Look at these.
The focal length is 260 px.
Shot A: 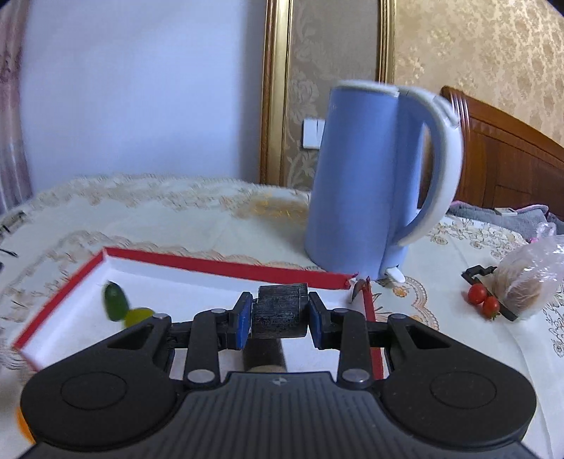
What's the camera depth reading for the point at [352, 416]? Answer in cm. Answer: 4.3 centimeters
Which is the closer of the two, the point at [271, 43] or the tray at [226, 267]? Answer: the tray at [226, 267]
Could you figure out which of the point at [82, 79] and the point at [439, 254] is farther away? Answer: the point at [82, 79]
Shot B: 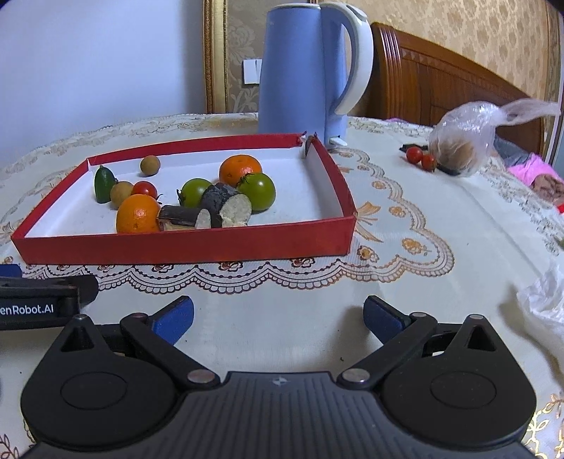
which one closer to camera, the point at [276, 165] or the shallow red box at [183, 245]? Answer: the shallow red box at [183, 245]
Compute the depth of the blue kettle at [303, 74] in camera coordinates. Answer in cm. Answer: 31.5 centimeters
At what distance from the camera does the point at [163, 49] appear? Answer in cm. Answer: 70.1 centimeters
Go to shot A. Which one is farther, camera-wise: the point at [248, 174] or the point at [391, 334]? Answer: the point at [248, 174]
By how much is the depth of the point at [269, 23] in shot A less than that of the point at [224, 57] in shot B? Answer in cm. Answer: 11.1 centimeters
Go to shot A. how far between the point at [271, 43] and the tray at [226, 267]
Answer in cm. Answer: 69.0 centimeters
